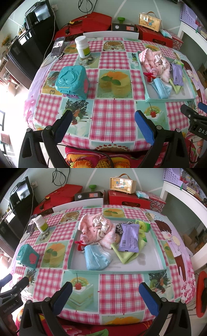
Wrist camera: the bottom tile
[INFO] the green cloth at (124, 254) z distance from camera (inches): 9
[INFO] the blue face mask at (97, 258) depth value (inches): 9
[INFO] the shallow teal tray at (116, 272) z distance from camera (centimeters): 21
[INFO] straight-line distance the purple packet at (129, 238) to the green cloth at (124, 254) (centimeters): 6
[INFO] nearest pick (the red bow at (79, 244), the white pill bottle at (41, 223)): red bow
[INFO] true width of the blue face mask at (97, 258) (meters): 0.07
